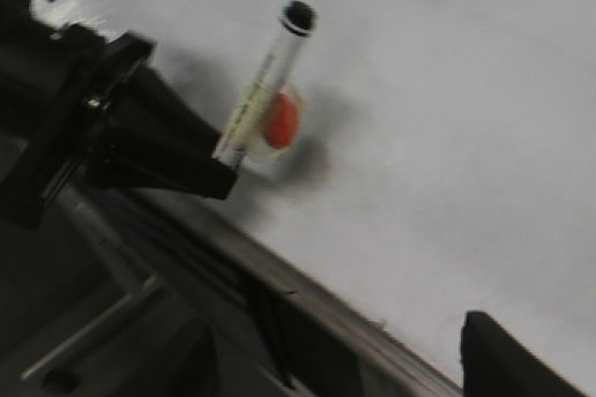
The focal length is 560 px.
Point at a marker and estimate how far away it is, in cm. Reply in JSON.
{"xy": [298, 17], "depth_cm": 26.0}
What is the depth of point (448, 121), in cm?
28.9
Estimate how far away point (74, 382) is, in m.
1.300
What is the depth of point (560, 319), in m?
0.255
